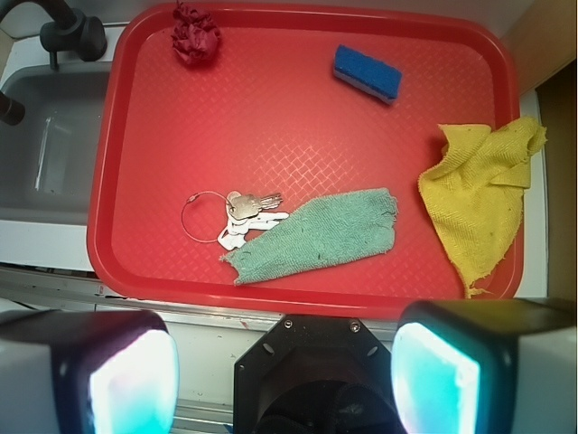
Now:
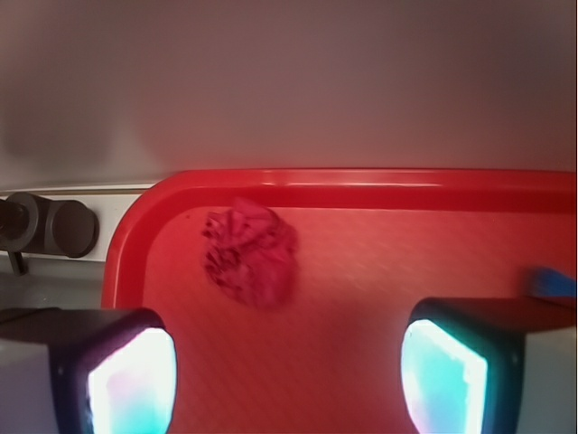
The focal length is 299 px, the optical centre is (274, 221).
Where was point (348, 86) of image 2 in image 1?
out of view
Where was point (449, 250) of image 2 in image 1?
[303, 50]
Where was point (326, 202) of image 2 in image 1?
[239, 23]
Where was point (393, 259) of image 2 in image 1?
[272, 53]
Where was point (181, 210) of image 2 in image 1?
[158, 26]
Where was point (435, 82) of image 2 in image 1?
out of view
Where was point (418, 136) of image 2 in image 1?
out of view
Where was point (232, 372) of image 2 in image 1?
[178, 106]
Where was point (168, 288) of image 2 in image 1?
[146, 64]
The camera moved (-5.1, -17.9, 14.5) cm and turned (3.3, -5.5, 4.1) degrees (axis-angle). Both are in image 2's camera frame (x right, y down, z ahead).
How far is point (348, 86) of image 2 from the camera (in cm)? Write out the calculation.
In image 1: out of view, so can't triangulate
Depth ≈ 12.3 cm
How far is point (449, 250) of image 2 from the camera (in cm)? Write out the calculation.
In image 1: (303, 50)
Lens distortion: small
With the camera's turn undone = (303, 50) rotated by (-3.3, 5.5, -4.1) degrees = (319, 68)
Shift in y = 68 − 250 = -182 px
Pixels from centre = 68 − 221 = -153 px
Depth = (focal length × move down − pixels from centre × move ahead) ÷ shift = (299 × (-17.9) − (-153) × 14.5) ÷ (-182) = (-5352.1 − (-2218.5)) ÷ (-182) = -3133.6 ÷ (-182) = 17.2 cm
